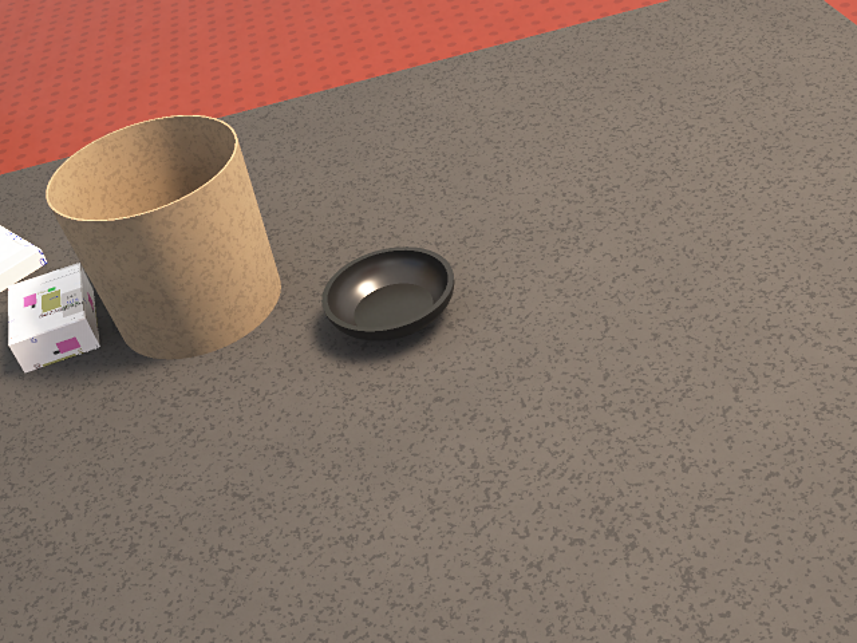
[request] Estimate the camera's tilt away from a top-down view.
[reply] Approximately 52°.
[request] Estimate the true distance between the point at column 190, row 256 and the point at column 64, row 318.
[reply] Approximately 118mm.
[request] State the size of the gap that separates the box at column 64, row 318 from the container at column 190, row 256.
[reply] Approximately 14mm.
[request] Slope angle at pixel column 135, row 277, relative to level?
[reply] Approximately 88°.
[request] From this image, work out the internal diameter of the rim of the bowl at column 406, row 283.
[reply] Approximately 76mm.
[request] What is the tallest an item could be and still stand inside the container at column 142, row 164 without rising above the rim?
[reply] Approximately 104mm.
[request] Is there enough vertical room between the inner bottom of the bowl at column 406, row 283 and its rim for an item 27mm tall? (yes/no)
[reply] No.
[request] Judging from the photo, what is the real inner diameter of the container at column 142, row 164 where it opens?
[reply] Approximately 117mm.
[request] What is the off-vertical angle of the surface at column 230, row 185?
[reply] Approximately 2°.
